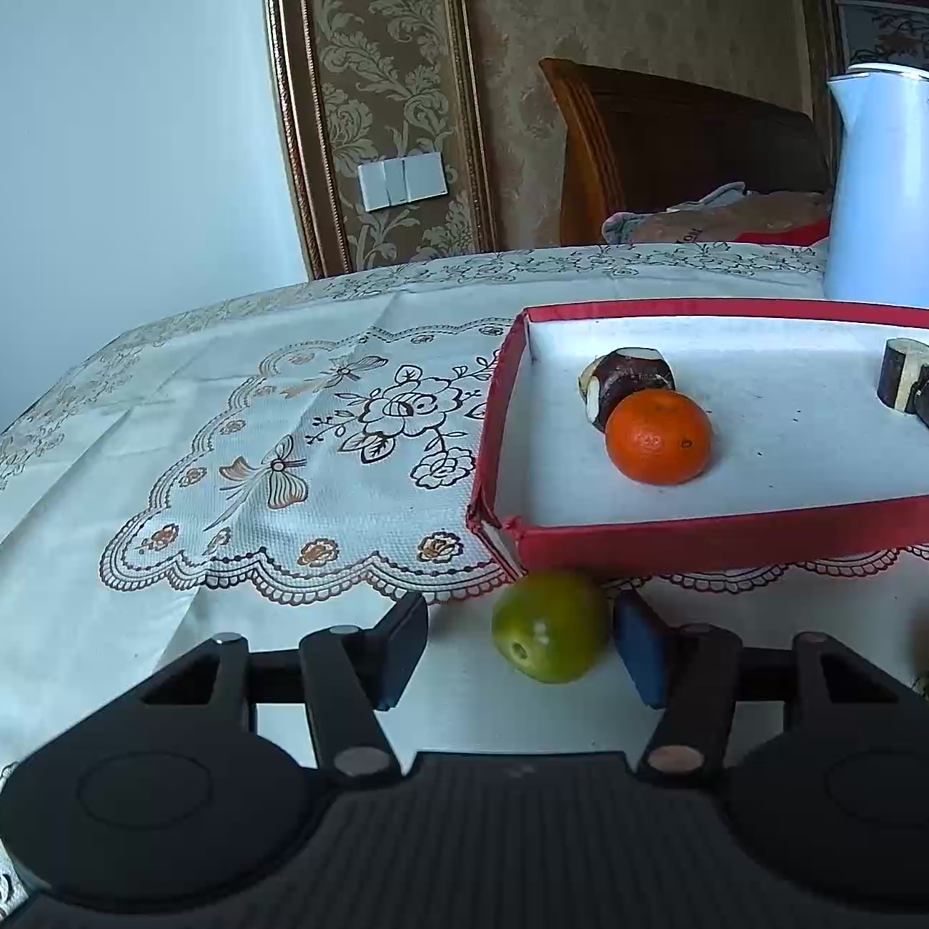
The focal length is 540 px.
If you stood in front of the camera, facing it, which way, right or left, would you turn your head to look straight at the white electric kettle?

left

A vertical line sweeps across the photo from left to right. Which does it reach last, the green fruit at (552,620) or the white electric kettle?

the white electric kettle

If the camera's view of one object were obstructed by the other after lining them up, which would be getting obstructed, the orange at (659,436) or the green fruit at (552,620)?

the orange

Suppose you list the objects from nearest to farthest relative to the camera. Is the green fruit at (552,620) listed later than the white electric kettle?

no

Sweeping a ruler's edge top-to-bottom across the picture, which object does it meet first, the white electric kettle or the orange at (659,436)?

the white electric kettle

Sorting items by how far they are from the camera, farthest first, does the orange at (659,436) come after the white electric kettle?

yes

